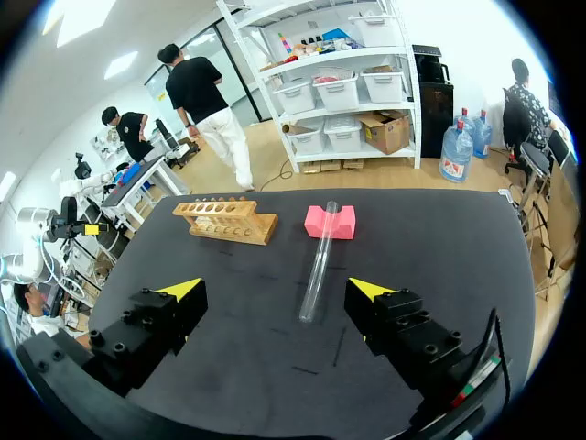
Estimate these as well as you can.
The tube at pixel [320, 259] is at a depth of 29.0 cm.
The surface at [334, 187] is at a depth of 157.4 cm.
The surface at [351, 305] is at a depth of 9.7 cm.
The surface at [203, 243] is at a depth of 43.5 cm.
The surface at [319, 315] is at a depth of 24.3 cm.
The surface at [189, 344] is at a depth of 26.1 cm.
